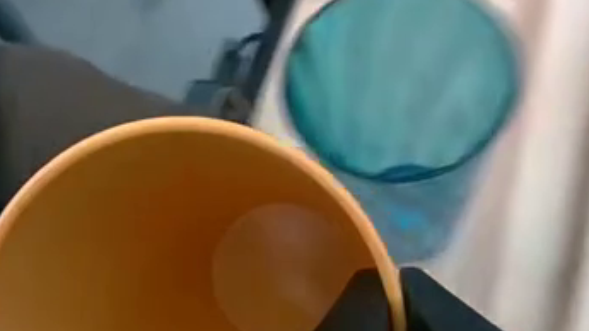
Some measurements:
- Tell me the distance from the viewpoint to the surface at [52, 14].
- It's about 170.0 cm away.
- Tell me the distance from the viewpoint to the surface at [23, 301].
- It's about 10.7 cm away.
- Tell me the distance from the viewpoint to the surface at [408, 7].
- It's about 21.7 cm away.
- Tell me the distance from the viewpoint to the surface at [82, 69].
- It's about 78.1 cm away.
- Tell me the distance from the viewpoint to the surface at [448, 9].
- It's about 21.1 cm away.
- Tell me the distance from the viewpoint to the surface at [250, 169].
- It's about 12.4 cm away.
